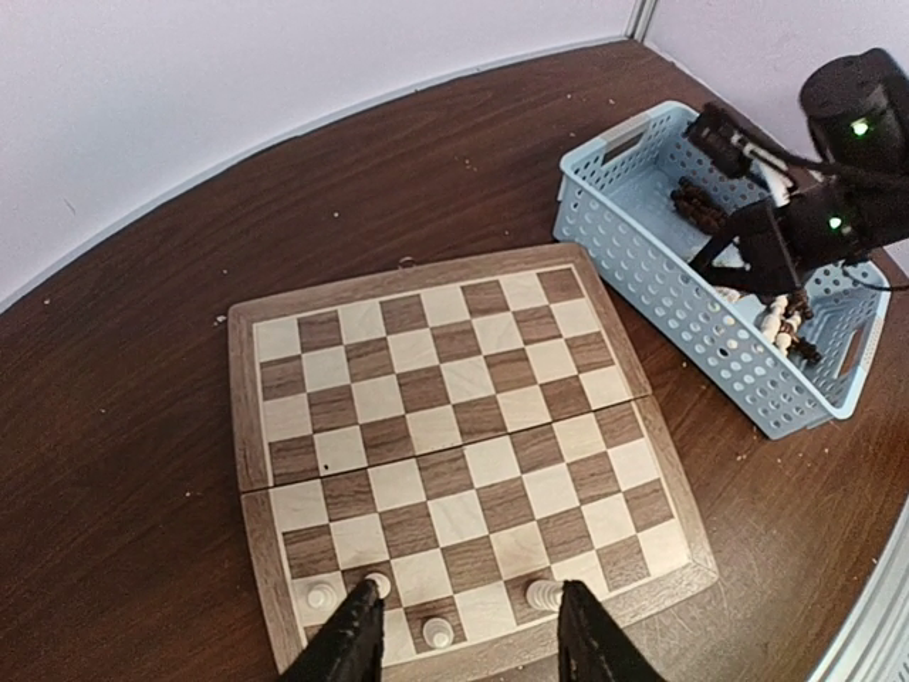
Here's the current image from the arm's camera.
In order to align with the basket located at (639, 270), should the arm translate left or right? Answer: right
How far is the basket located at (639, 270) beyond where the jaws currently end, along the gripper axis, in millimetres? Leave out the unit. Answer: 287
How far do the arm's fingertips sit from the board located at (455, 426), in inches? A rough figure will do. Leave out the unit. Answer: 8
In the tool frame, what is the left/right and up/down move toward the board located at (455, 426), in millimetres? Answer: left 11 / down 81
